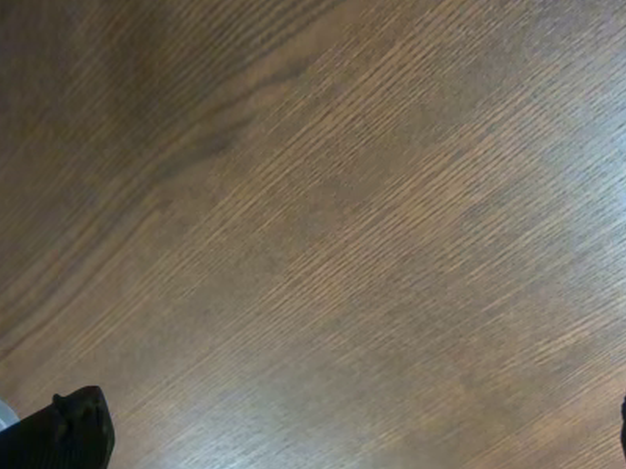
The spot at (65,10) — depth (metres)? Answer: Somewhere near 0.236 metres.
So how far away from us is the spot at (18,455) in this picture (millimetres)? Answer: It's about 78 millimetres away.
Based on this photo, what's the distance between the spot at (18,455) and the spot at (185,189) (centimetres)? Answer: roughly 18.7 centimetres
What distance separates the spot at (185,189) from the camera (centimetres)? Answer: Depth: 25.6 centimetres.
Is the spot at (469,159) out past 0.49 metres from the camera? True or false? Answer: false
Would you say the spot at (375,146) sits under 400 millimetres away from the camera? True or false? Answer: true
